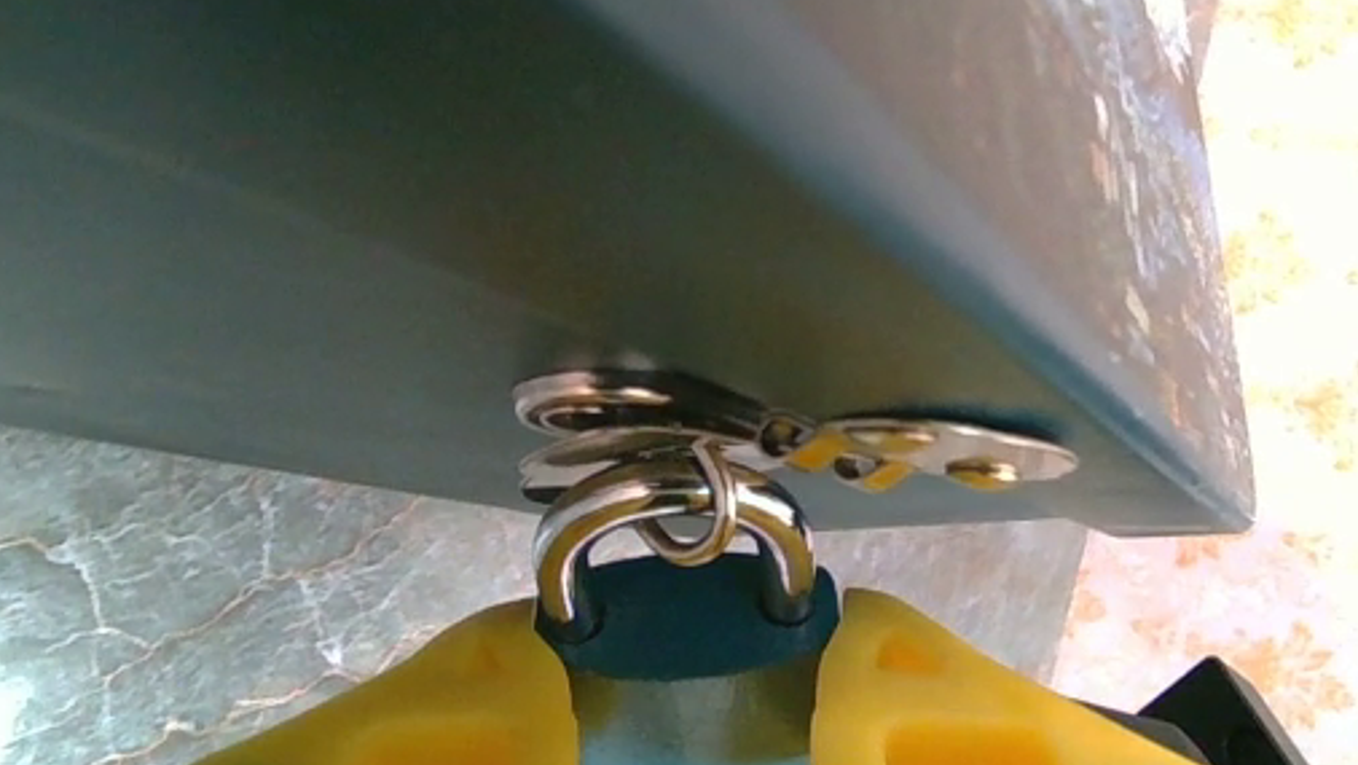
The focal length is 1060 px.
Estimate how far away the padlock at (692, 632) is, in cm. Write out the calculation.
True size ≈ 2.4 cm
Opposite edges: (543, 638), (836, 627)
Size in the image = √((836 − 543)² + (638 − 627)²) = 293 px
Depth = focal length × true size / size in the image = 1060 × 2.4 / 293 = 8.7 cm
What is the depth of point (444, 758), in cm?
7.0
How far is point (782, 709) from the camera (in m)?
0.087
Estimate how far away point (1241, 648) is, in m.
0.559
